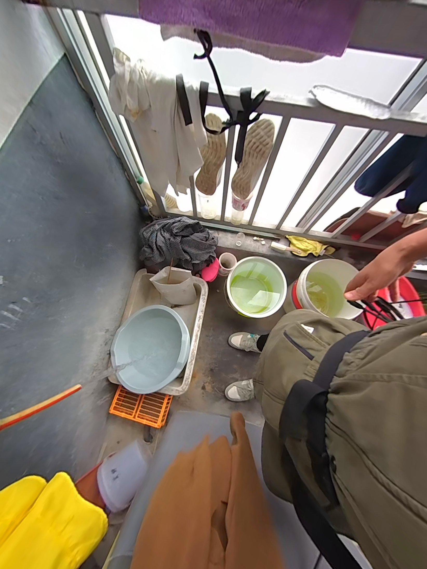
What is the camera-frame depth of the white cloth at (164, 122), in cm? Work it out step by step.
Edge pixels: (114, 48), (186, 194)
Real size across the view ≈ 48.2 cm
Size in the image = √((186 - 114)² + (194 - 48)²) = 163 px
Focal length ≈ 200 px
Distance from the camera = focal length × real size / size in the image = 200 × 48.2 / 163 = 59.1 cm
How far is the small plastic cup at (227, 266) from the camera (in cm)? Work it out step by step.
Edge pixels: (226, 252), (226, 277)
Real size across the view ≈ 13.1 cm
Size in the image = 277 - 252 = 25 px
Distance from the camera = focal length × real size / size in the image = 200 × 13.1 / 25 = 104.8 cm
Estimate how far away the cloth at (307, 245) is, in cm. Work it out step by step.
Edge pixels: (285, 236), (335, 250)
Real size across the view ≈ 26.8 cm
Size in the image = √((335 - 285)² + (250 - 236)²) = 52 px
Distance from the camera = focal length × real size / size in the image = 200 × 26.8 / 52 = 103.1 cm
